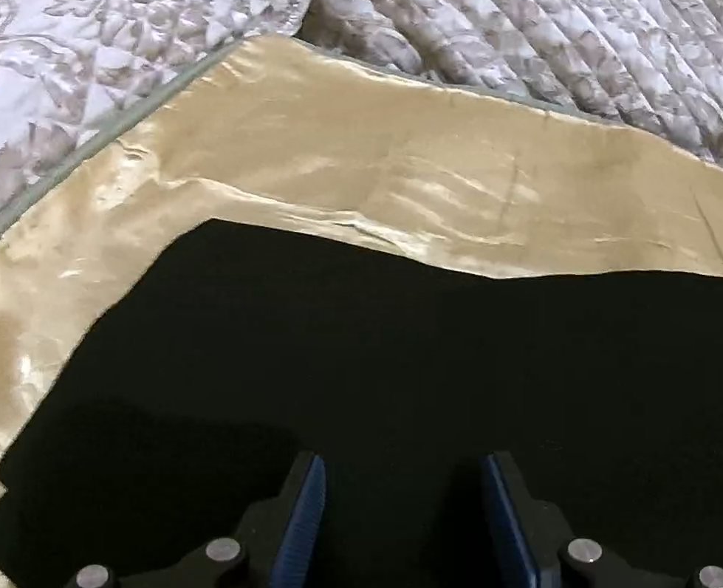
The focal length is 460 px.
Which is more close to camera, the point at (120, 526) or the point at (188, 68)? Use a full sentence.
When the point at (120, 526) and the point at (188, 68) are compared by distance to the camera, the closer is the point at (120, 526).

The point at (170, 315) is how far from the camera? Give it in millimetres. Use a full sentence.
The distance between the lens and the point at (170, 315) is 165 millimeters.

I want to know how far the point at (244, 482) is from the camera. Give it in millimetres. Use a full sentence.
From the viewpoint of this photo, the point at (244, 482) is 116 millimeters away.

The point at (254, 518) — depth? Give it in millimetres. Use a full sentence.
The camera sees the point at (254, 518) at a depth of 84 millimeters.

